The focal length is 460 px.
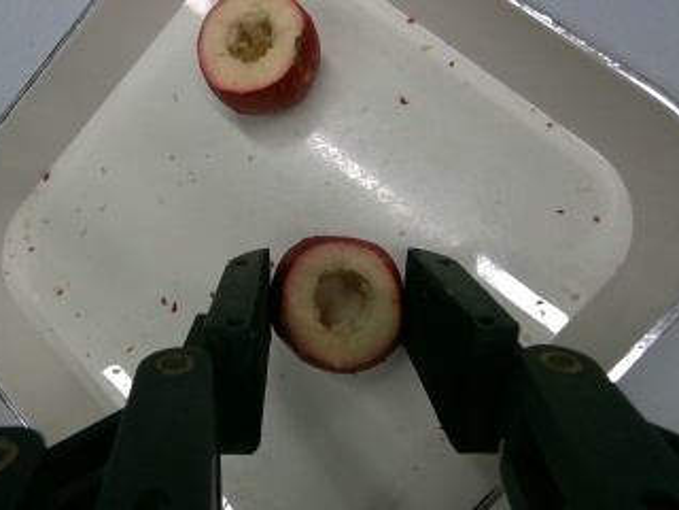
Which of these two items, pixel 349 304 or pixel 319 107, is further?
pixel 319 107

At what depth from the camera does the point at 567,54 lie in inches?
3.95

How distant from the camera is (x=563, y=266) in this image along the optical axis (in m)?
0.110

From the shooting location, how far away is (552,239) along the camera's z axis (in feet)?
0.363

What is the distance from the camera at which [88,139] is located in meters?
0.132

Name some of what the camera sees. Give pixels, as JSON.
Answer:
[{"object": "cored fruit ring", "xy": [338, 304]}]

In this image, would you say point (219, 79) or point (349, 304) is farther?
point (219, 79)

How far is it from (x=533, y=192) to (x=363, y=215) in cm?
4.0

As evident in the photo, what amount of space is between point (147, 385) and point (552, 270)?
0.298 feet

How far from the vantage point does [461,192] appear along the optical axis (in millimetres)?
114

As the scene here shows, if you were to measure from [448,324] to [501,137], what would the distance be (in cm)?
5.9

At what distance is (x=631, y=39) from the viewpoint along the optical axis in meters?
0.115

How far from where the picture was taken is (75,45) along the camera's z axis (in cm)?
11.9

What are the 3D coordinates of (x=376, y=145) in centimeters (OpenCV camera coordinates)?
(0.9, -2.8, 11.8)

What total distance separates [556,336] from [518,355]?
46mm

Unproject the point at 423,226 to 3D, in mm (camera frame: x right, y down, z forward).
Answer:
(20, -7, 115)

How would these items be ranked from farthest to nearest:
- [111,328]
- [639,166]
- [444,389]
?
[111,328] → [639,166] → [444,389]

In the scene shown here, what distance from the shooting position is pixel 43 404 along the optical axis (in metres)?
0.114
